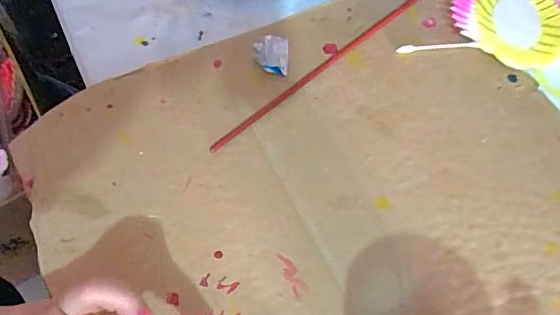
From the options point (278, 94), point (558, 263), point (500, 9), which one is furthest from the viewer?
point (500, 9)

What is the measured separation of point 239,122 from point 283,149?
3.8cm

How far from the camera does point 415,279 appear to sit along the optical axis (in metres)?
0.284

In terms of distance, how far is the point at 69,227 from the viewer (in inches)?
10.95

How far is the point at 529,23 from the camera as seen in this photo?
14.99 inches

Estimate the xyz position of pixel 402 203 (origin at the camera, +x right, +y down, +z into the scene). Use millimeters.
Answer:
(80, 31, 308)

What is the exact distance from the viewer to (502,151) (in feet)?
1.090

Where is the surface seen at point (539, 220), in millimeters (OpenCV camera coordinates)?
(165, 42, 308)

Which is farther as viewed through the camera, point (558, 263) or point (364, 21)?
point (364, 21)

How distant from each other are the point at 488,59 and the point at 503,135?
65 mm

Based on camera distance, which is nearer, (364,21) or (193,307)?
(193,307)

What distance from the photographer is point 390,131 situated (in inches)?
13.21

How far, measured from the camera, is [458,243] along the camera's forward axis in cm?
29.6

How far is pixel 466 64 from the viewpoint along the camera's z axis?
0.368 m

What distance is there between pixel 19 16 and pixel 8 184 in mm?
251

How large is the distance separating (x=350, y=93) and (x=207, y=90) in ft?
0.348

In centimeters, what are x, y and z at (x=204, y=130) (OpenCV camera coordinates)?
(-5.5, -1.9, 32.3)

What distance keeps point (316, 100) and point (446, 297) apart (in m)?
0.160

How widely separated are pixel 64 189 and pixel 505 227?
28.8 cm

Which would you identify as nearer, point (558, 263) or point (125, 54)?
point (558, 263)

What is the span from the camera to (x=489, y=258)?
292mm

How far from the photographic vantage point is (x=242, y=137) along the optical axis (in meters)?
0.324

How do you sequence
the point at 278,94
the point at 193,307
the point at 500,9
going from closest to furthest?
the point at 193,307 → the point at 278,94 → the point at 500,9
